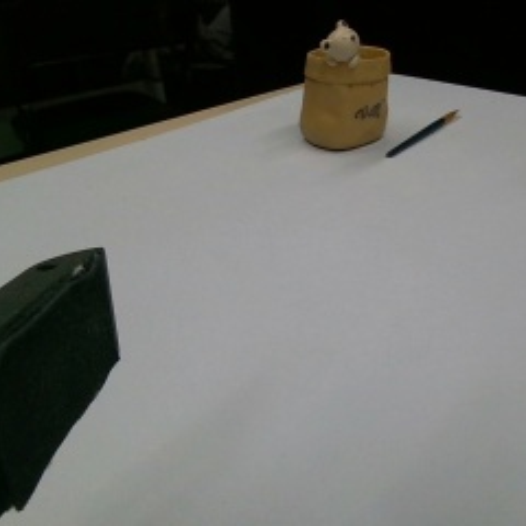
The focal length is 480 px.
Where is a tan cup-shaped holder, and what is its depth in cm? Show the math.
Location: (342, 115)
Edge pixels: (304, 96), (387, 100)
Span in pixels = √((387 − 304)² + (100 − 96)²) = 83 px
Actual span ≈ 7.6 cm
Distance from the camera = focal length × actual span / span in pixels = 480 × 7.6 / 83 = 44.0 cm
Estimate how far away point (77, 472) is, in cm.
17.5
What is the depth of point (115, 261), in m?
0.292
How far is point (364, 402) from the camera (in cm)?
20.1
